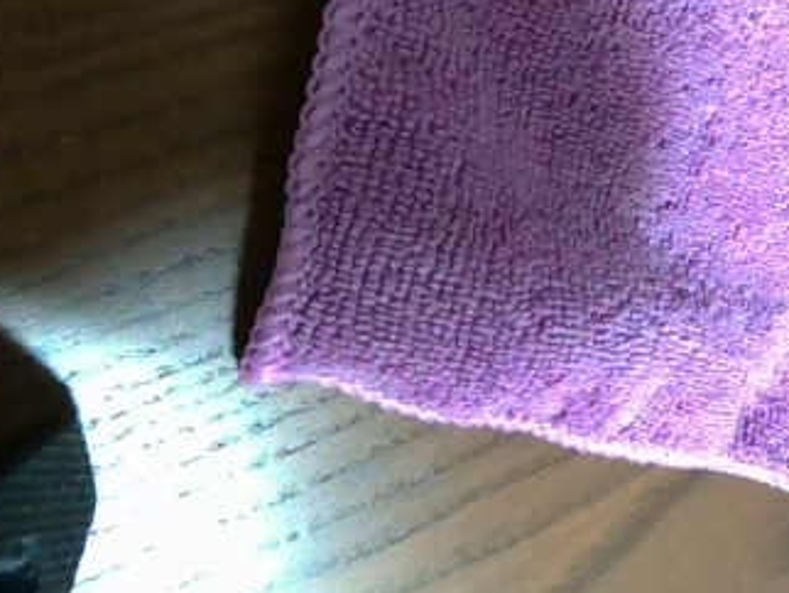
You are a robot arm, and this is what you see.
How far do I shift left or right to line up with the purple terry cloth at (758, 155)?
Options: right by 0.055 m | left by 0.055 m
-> right by 0.055 m
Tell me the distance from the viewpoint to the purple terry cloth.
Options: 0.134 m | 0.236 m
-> 0.134 m
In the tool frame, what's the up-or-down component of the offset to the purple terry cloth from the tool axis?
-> Up by 0.017 m.
